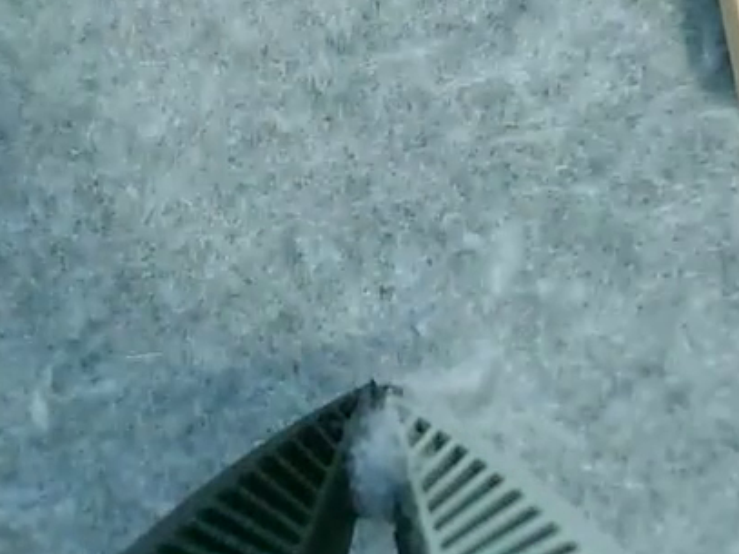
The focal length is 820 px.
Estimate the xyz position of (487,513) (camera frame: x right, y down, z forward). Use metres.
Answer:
(0.014, 0.028, 0.098)

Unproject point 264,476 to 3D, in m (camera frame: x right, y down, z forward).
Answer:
(-0.014, 0.026, 0.108)

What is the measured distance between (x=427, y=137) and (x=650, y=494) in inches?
2.65

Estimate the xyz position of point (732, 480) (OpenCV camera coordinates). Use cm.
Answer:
(5.5, 3.1, 12.2)

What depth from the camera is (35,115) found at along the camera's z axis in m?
0.156

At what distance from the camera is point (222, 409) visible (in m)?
0.142

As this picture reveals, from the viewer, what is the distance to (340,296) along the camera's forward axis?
5.46 inches

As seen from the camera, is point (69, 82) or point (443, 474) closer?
point (443, 474)

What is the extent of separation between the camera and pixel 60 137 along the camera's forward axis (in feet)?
0.505

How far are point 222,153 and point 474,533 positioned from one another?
82 millimetres

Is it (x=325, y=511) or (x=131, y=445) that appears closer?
(x=325, y=511)

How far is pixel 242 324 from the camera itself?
0.467ft

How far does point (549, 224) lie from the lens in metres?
0.132

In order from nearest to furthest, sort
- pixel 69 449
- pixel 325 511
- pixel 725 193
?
pixel 325 511, pixel 725 193, pixel 69 449

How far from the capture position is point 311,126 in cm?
14.3

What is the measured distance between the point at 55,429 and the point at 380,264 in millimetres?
65

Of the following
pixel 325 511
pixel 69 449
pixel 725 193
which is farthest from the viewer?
pixel 69 449

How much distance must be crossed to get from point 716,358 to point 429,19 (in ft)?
0.238

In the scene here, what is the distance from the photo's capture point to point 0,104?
15.8 cm

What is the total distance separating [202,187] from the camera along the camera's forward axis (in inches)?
5.77

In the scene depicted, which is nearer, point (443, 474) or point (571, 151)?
point (443, 474)
